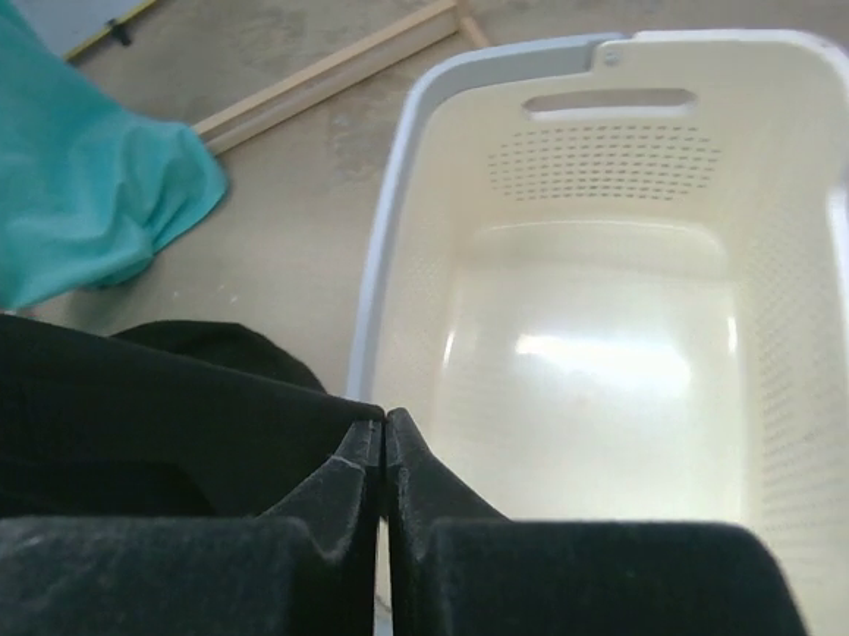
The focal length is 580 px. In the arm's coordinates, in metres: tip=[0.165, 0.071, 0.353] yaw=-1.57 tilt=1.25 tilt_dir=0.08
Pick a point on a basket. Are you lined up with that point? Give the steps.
Basket: at (603, 311)
Spot straight below the gripper: (484, 520)
Gap right in the picture ≈ 0.112 m
Gap up in the picture ≈ 0.173 m
Picture right, in the arm's axes = (cos(yaw), sin(yaw)) = (cos(-1.57), sin(-1.57)) = (0.001, -1.000)
Picture up, in the arm's axes = (-sin(yaw), cos(yaw)) = (1.000, 0.001)
Move = gap right · picture right + gap up · picture up = 0.112 · (0.001, -1.000) + 0.173 · (1.000, 0.001) = (0.173, -0.112) m
Goal = tip + move = (0.165, 0.071) + (0.173, -0.112) = (0.338, -0.041) m
Distance to move = √(0.173² + (-0.112)²) = 0.206 m
Lined up (within 0.02 m)? 0.206 ≥ 0.02, so no
